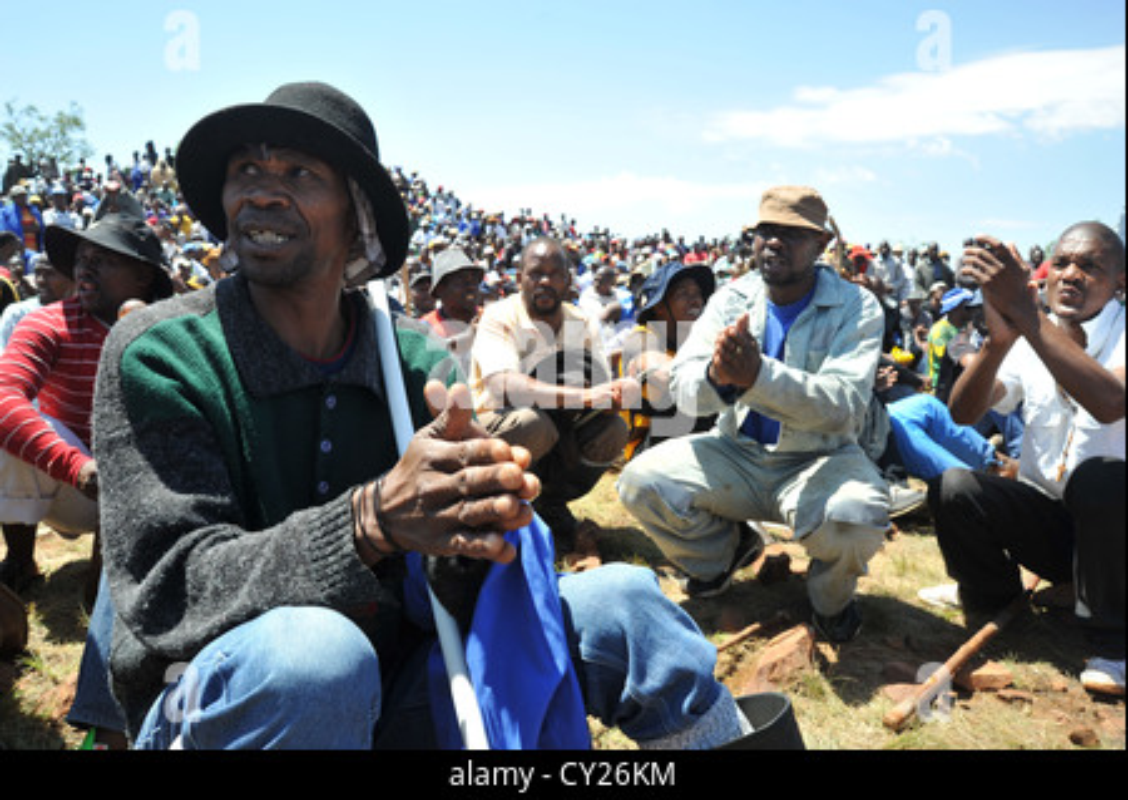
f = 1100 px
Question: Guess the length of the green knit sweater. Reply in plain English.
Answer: The longest measurement of the green knit sweater is around 0.59 m.

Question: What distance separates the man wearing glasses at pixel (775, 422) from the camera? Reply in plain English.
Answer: From where the picture was taken, the man wearing glasses at pixel (775, 422) is about 2.82 m away.

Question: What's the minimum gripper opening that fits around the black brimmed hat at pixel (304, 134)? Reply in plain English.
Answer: The black brimmed hat at pixel (304, 134) is roughly 0.29 m across.

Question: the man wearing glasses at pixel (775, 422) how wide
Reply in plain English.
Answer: The span of the man wearing glasses at pixel (775, 422) from edge to edge is 0.46 m.

